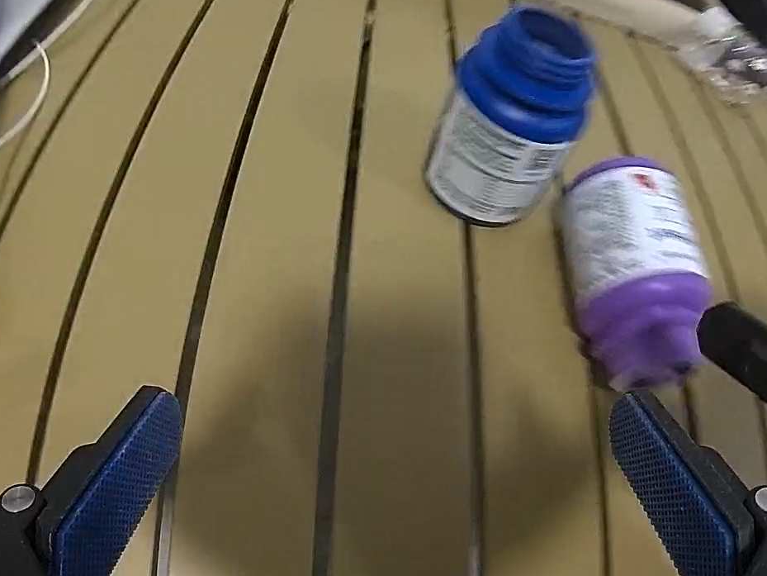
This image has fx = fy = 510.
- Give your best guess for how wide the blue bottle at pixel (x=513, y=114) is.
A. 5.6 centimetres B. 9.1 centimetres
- A
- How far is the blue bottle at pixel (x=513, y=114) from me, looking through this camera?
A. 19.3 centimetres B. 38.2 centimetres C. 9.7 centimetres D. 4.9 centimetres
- A
